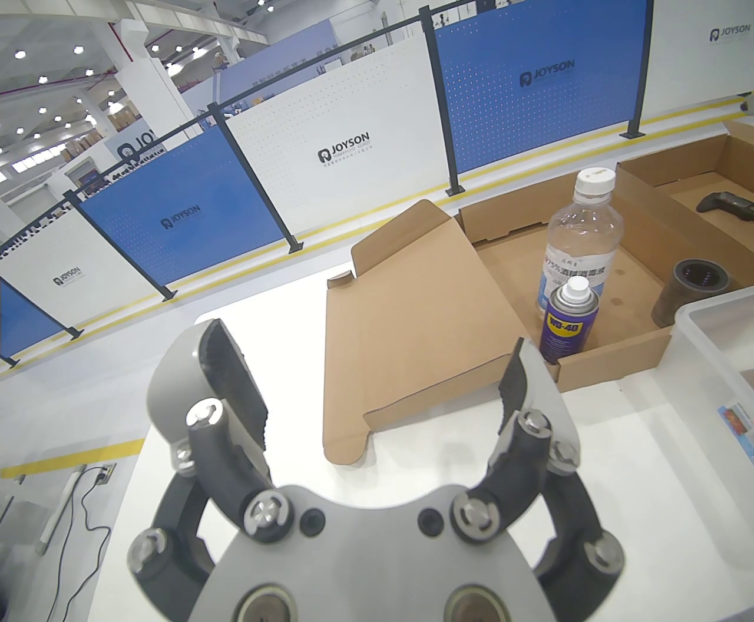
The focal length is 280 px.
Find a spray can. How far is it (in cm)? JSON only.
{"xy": [574, 303], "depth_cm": 25.3}
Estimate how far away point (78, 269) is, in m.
2.615
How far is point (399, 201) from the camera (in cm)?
240.6
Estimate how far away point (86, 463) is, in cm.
159.1
